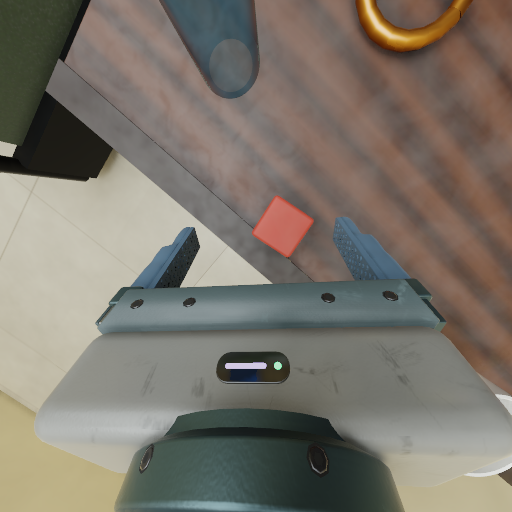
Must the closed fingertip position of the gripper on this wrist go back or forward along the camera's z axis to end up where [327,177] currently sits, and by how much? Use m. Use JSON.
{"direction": "forward", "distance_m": 0.080}

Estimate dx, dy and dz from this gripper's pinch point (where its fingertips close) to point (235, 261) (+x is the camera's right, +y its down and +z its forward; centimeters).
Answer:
(-11.9, 4.9, 93.0)

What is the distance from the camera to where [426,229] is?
0.814 feet

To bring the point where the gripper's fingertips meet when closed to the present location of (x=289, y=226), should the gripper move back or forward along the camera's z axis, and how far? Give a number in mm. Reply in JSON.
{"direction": "forward", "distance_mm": 47}

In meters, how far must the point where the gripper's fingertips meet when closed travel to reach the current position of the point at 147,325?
0.11

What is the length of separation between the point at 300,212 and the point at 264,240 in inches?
1.87

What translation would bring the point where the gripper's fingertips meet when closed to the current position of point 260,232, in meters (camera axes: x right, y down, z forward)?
(-0.002, -0.006, 0.049)

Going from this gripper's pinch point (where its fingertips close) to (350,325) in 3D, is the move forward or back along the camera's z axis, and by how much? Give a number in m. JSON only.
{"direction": "back", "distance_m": 0.101}

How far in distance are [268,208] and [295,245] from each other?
0.160 ft

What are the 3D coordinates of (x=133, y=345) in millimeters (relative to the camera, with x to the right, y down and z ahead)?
(-37, 27, 60)

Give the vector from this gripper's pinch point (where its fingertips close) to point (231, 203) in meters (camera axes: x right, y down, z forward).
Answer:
(-0.038, -0.050, 0.097)

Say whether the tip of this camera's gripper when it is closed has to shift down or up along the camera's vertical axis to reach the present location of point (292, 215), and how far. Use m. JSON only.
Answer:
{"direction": "up", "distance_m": 0.024}

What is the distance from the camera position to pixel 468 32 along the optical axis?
0.20m

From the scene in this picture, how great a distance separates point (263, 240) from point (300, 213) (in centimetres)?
4.8

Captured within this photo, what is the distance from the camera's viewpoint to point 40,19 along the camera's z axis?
1.694ft

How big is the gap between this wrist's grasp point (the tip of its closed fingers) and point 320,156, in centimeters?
14.3

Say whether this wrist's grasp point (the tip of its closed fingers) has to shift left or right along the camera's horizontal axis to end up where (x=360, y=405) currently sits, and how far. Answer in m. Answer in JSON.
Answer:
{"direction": "right", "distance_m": 0.016}

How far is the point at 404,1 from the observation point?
0.642 feet

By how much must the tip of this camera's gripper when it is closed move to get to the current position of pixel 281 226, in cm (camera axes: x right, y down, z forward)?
(2.1, -1.2, 4.8)

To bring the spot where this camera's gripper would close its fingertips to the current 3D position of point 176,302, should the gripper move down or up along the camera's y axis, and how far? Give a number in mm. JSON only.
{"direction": "down", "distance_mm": 36}
